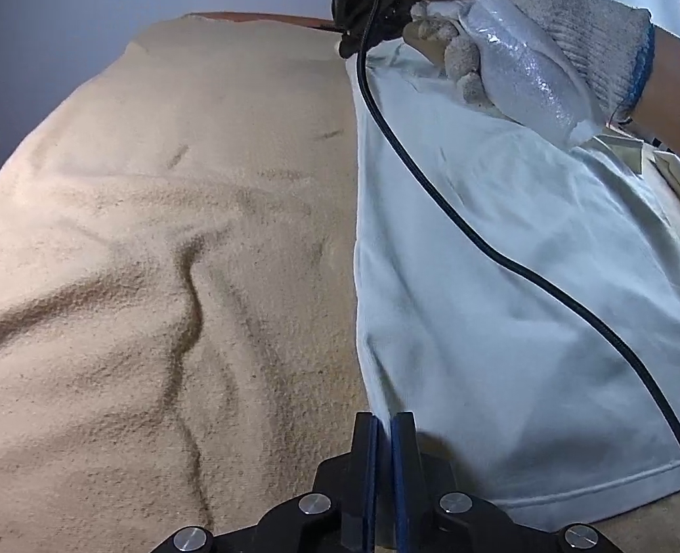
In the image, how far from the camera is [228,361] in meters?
0.14

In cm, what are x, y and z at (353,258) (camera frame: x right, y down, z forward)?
(0.6, -0.8, 17.9)

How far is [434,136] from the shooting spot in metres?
0.26

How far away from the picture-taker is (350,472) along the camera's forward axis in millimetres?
87

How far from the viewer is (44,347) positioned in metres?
0.12

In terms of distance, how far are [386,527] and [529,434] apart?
0.07m

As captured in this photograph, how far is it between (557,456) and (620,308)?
11.0 cm

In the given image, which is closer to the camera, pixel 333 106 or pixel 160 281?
pixel 160 281

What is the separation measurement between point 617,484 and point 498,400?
72 mm

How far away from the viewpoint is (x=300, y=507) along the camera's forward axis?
73 mm

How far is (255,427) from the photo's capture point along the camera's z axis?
0.12m

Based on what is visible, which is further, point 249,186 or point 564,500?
point 249,186

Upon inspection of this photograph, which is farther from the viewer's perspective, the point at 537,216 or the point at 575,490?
the point at 537,216

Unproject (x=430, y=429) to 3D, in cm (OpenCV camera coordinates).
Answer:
(3.1, 5.3, 12.9)

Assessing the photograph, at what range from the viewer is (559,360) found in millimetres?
153

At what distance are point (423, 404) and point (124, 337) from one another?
0.11 meters

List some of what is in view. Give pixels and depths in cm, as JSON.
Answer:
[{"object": "beige fleece blanket", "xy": [130, 291], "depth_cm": 14.4}, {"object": "white strappy camisole", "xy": [524, 291], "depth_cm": 17.8}]

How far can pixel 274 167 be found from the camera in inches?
8.27
